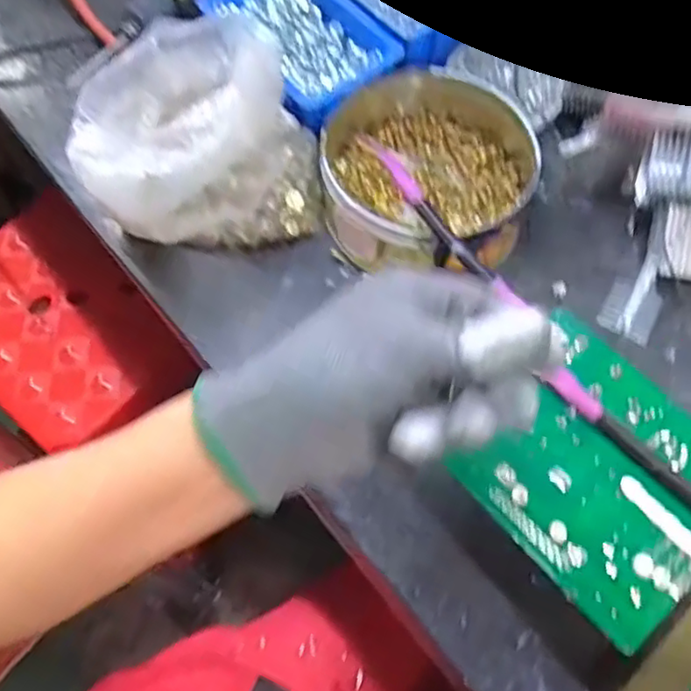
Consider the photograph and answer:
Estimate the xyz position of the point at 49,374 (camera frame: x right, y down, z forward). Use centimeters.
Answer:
(-32.9, 3.3, 74.2)

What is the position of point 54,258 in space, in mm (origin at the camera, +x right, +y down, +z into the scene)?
(-344, -102, 797)

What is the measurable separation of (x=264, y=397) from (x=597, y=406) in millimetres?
193

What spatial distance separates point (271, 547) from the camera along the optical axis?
42.66 inches

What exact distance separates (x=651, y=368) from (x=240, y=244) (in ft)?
1.010

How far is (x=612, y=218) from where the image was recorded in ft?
1.632

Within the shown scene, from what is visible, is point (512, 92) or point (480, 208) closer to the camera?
point (480, 208)

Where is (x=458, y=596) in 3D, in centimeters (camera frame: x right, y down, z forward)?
(6.7, 14.9, 37.9)

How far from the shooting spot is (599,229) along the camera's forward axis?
0.495 metres

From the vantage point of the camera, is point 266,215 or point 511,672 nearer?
point 511,672

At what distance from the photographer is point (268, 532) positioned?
108.4cm

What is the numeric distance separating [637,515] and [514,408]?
0.443 feet

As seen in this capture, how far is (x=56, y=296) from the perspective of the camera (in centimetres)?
77.8

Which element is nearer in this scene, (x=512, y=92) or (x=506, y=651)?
(x=506, y=651)

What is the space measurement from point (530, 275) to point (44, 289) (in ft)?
1.875

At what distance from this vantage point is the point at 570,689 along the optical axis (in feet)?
1.167

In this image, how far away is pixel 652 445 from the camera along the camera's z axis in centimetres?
34.6

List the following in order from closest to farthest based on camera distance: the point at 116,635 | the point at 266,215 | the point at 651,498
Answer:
the point at 651,498
the point at 266,215
the point at 116,635

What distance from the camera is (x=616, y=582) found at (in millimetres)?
316

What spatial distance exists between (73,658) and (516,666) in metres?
0.858

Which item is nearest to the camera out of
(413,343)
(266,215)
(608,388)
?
(413,343)

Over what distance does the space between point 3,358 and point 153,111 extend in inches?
15.84

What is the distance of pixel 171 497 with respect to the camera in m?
0.277
